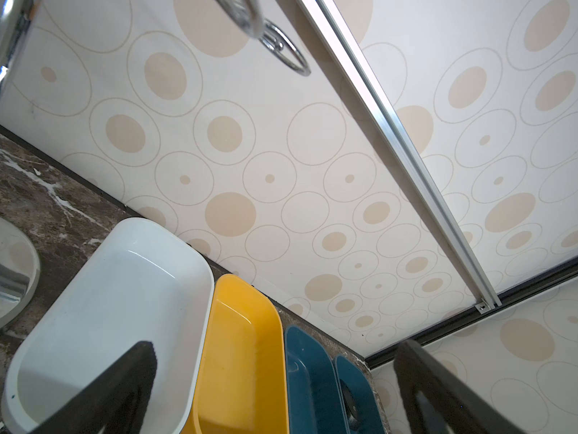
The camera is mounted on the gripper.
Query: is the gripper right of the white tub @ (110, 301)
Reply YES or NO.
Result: YES
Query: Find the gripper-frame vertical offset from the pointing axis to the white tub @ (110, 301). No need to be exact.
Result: Go 15 cm down.
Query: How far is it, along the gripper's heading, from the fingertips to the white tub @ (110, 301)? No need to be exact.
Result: 18 cm in the pointing direction.
